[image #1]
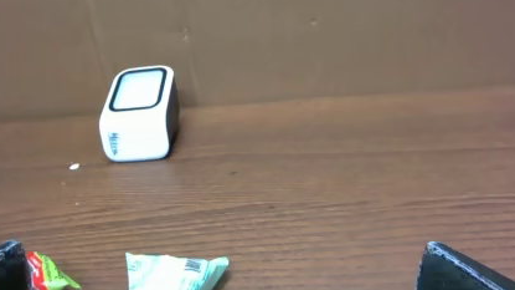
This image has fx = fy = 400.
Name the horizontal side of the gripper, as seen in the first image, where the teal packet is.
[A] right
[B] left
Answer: [B] left
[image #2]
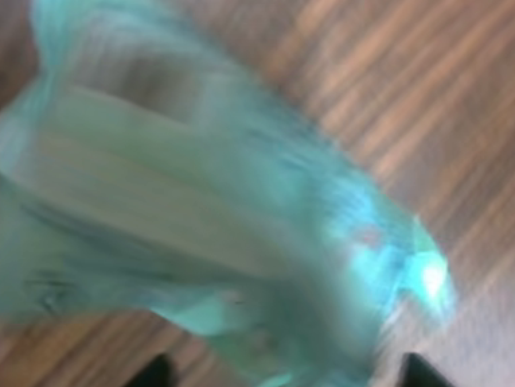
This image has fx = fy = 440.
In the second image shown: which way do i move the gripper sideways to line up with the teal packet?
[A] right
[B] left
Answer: [B] left
